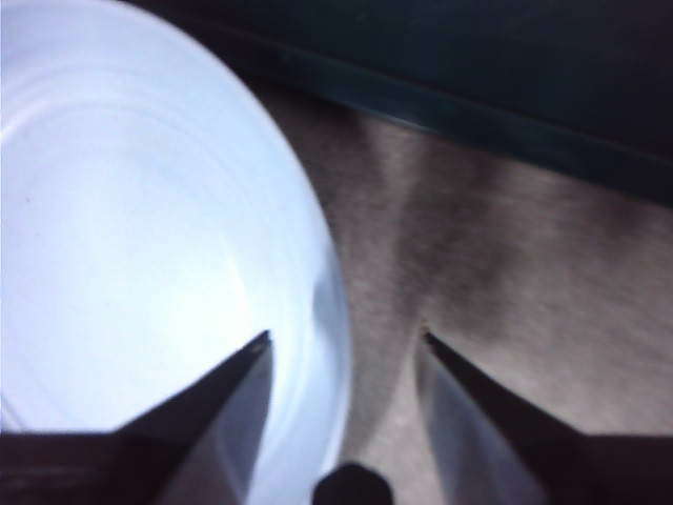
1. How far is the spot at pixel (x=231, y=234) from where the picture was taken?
I'd estimate 15.4 cm.
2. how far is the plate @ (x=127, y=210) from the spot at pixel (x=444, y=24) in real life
The distance is about 11.8 cm.
